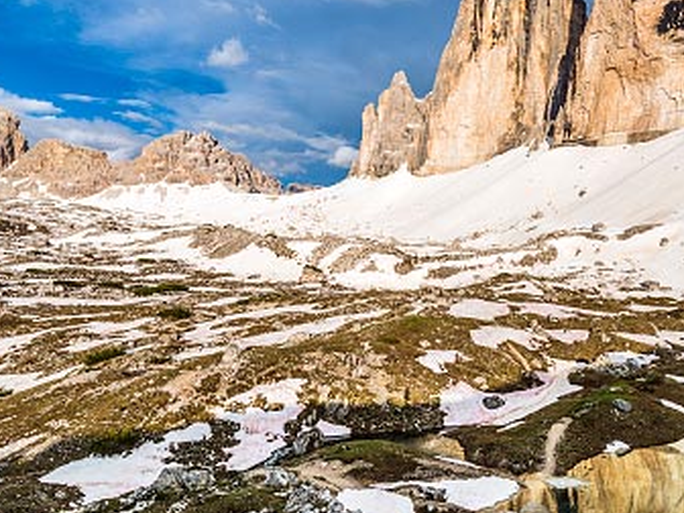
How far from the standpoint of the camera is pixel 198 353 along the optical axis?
2728 inches

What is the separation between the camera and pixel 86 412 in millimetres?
54707

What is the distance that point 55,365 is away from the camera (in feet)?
254

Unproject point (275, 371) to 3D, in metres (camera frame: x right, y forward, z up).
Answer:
(-4.65, 57.48, -9.36)

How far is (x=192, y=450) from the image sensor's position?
4738 centimetres

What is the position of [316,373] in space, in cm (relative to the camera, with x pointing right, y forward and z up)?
(-136, 5689, -960)

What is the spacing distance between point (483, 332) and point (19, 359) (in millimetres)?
52333

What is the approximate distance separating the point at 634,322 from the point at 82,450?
55.7 m

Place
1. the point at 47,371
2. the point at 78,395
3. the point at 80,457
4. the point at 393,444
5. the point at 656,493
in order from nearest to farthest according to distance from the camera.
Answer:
1. the point at 656,493
2. the point at 393,444
3. the point at 80,457
4. the point at 78,395
5. the point at 47,371

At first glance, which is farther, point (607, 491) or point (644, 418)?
point (644, 418)

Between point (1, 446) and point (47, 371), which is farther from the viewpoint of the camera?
point (47, 371)

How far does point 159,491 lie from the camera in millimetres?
35023

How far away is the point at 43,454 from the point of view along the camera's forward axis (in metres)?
48.4

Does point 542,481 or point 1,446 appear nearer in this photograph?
point 542,481

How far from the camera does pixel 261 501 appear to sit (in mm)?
28773

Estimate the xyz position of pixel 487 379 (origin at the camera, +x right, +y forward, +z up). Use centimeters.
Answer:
(1312, 5633, -1083)

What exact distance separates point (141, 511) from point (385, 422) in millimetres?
22286

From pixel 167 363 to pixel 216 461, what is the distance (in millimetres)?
21128

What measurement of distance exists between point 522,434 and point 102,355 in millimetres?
49732

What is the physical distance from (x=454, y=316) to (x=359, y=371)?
55.1 ft

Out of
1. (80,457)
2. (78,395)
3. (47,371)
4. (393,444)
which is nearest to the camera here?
(393,444)

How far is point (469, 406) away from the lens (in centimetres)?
5165

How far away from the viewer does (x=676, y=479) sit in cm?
3330
